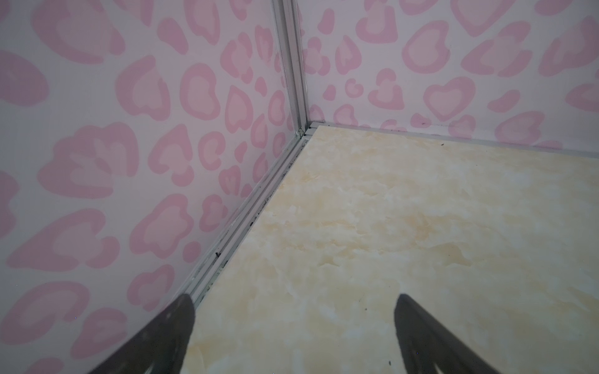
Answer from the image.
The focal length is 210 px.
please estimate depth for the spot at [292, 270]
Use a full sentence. The spot at [292, 270] has a depth from the camera of 280mm.
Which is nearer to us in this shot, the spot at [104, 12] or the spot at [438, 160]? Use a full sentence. Of the spot at [104, 12] and the spot at [438, 160], the shallower in depth is the spot at [104, 12].
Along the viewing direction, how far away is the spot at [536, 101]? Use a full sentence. Relative to the camera, the spot at [536, 101] sits at a depth of 323mm.
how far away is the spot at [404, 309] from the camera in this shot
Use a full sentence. The spot at [404, 309] appears at a camera distance of 85mm.
